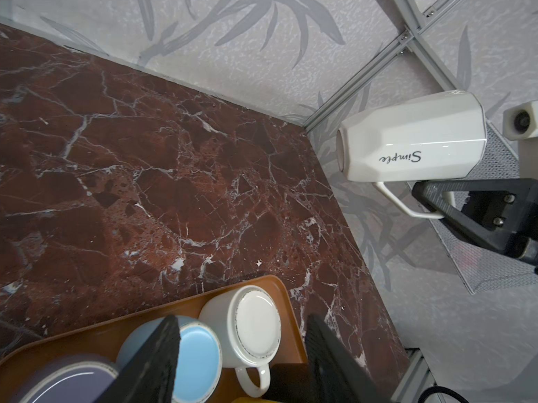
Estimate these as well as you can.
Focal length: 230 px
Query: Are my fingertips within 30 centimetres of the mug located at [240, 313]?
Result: yes
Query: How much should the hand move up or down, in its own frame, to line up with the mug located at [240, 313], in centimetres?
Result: 14.6 centimetres down
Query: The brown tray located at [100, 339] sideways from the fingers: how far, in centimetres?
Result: 15.1 centimetres to the left
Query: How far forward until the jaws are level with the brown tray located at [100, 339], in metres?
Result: approx. 0.098 metres
